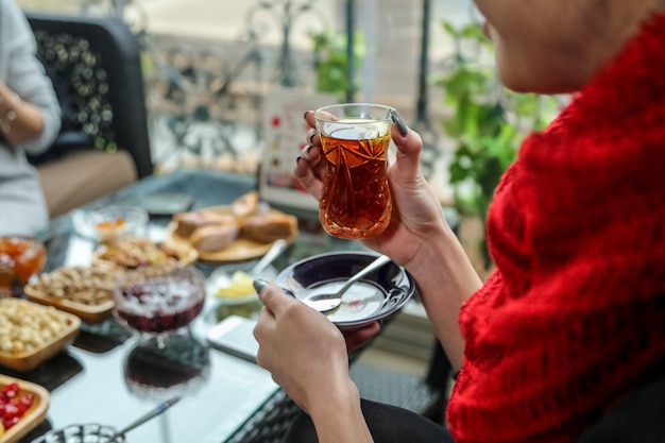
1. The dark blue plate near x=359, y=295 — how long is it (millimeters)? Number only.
116
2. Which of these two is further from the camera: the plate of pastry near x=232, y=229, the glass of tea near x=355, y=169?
plate of pastry
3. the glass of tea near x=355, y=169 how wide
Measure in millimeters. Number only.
51
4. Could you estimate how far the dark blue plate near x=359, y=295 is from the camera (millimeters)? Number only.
890
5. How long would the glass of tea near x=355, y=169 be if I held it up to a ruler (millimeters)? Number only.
114
